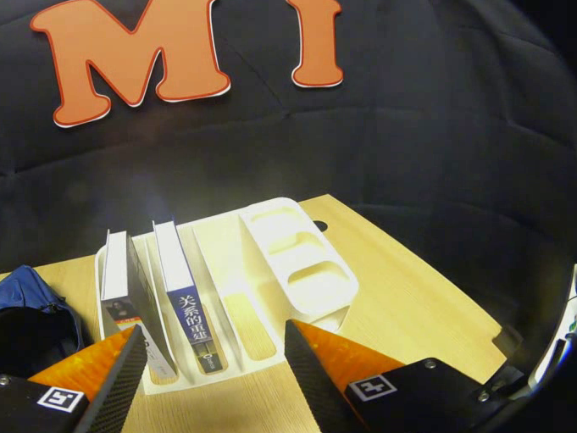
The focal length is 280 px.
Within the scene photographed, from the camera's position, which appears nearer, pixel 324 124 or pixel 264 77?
pixel 264 77

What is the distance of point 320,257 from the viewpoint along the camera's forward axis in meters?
0.396

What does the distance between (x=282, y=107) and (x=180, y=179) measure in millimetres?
296

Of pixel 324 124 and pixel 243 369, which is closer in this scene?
pixel 243 369

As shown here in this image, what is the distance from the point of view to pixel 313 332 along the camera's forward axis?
12.9 centimetres

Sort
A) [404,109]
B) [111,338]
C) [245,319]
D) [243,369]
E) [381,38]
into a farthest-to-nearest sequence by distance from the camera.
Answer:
[404,109]
[381,38]
[245,319]
[243,369]
[111,338]

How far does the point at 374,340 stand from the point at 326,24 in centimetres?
71.7

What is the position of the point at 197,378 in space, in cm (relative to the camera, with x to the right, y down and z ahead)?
(-11.6, 28.3, 33.5)

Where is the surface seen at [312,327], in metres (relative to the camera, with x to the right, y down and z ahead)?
(0.016, 0.065, 0.134)

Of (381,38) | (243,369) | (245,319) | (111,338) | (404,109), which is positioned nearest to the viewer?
(111,338)

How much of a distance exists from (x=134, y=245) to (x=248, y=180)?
0.354 meters

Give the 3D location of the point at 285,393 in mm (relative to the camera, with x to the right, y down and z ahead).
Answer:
(20, 290, 325)

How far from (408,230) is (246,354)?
0.842 meters

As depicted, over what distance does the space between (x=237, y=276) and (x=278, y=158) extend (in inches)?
13.33

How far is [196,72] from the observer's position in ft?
1.394

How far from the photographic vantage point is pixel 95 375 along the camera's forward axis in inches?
2.75

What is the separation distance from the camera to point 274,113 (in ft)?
1.886

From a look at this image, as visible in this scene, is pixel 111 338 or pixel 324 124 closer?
pixel 111 338

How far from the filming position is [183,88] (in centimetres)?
43.4

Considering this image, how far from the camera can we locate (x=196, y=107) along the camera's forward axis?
47.6 cm

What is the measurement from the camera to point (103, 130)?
407 mm

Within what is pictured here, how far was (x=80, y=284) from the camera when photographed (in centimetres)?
47.9

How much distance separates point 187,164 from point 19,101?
1.297 ft
